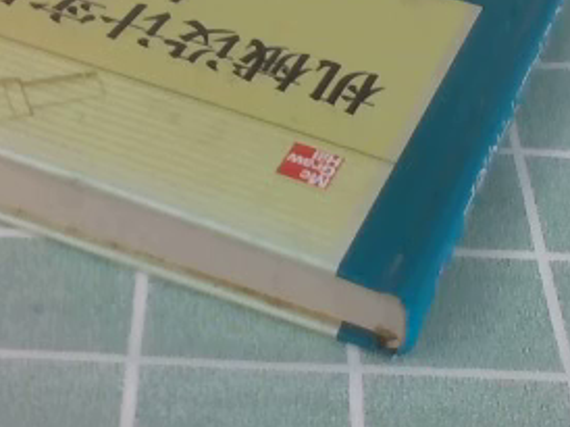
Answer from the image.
Q1. Guess how far the spot at <148, 61> is from the lens. Answer in centimetres. Answer in a sentence.
A1. Seen from the camera, the spot at <148, 61> lies at a depth of 31.3 centimeters.

Q2. Does the spot at <560, 209> sit beyond the 10 centimeters mark from the camera?
A2. Yes.

Q3. So is the spot at <3, 263> further from the camera than 10 centimeters, would you say?
A3. Yes.

